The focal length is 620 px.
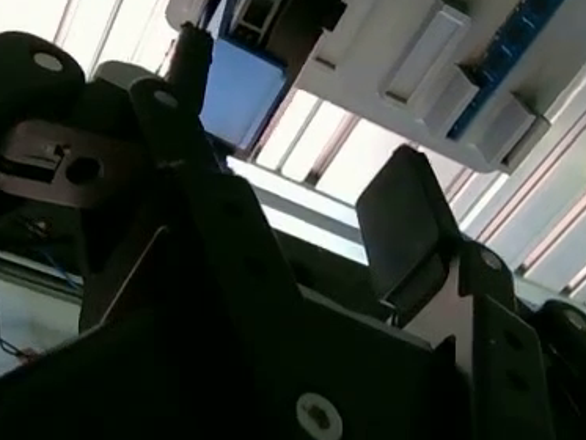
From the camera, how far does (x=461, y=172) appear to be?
0.372 m

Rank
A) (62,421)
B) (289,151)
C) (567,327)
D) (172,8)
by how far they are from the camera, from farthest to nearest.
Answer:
(289,151)
(172,8)
(567,327)
(62,421)

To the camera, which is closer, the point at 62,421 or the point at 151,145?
the point at 62,421

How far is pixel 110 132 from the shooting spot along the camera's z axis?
98 mm

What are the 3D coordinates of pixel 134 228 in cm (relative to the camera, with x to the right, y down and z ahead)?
(-2.5, 0.1, 9.9)

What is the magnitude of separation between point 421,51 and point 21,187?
9.99 inches

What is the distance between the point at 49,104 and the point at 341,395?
6.2 centimetres

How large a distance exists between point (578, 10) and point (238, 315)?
0.998 feet

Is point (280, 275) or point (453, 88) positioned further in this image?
point (453, 88)

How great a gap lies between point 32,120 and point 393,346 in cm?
6.2

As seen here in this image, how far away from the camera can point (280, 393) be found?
0.066 metres

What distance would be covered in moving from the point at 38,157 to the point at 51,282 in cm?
130.2

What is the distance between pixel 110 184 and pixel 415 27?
9.58 inches

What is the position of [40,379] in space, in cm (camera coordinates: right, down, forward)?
(-2.6, 1.6, 6.3)

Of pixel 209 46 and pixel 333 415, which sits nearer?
pixel 333 415

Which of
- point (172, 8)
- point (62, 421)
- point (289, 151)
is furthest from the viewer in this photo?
point (289, 151)

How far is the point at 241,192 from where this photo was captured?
91 millimetres

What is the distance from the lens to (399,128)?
34.3 centimetres

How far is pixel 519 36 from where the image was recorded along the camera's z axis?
296 millimetres

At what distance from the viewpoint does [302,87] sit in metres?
0.325

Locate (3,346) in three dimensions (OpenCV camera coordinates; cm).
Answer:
(-65.2, 28.6, 138.9)

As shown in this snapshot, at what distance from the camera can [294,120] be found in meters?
0.345

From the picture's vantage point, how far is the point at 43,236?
1.223 metres
